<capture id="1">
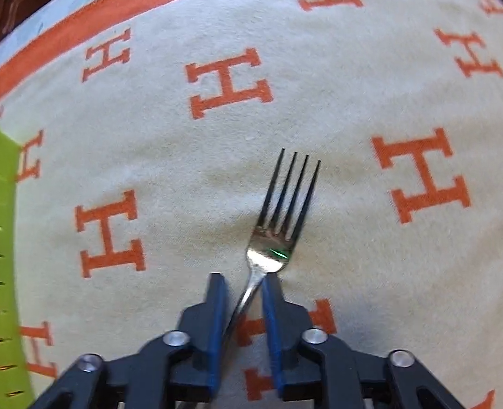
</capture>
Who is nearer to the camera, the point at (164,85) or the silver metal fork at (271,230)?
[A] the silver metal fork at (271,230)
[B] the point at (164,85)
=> A
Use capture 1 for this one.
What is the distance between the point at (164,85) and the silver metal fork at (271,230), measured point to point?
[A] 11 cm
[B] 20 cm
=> A
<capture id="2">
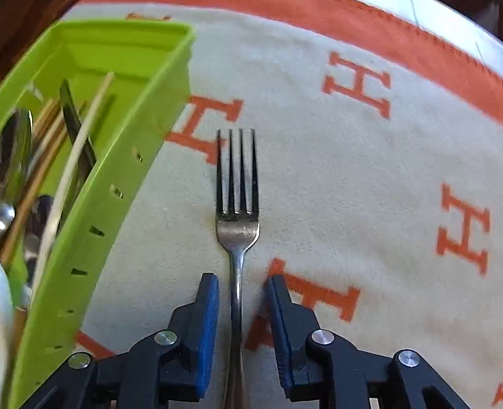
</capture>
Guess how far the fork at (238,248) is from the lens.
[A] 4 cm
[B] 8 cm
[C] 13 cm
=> C
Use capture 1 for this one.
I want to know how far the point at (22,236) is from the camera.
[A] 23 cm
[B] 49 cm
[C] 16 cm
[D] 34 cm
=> C
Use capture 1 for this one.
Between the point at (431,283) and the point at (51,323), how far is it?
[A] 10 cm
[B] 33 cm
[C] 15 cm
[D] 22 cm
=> D
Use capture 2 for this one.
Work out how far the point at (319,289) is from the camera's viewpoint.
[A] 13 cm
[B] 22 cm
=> A
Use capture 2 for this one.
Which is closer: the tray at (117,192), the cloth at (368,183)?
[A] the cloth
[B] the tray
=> B
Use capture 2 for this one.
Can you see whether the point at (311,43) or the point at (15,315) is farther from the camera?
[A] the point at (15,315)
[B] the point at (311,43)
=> B
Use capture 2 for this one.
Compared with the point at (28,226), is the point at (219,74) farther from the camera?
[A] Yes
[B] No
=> A
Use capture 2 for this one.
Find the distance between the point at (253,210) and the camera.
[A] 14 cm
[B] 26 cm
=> A
